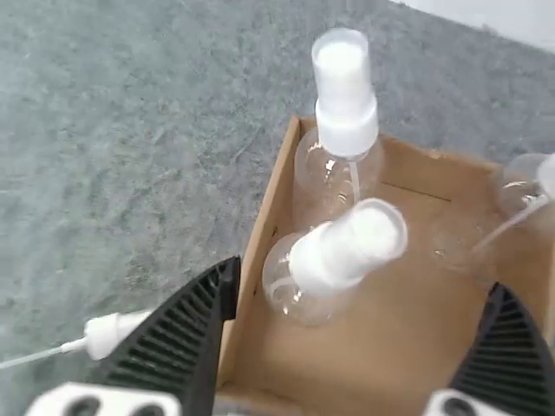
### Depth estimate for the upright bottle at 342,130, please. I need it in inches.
5.4

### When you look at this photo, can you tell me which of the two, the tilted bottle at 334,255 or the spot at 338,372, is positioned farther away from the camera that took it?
spot at 338,372

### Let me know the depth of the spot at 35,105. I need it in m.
0.290

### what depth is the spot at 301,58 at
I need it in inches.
12.3

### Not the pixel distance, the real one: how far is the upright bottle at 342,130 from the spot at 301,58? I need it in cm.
19.7

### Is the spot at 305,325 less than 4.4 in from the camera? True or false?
False

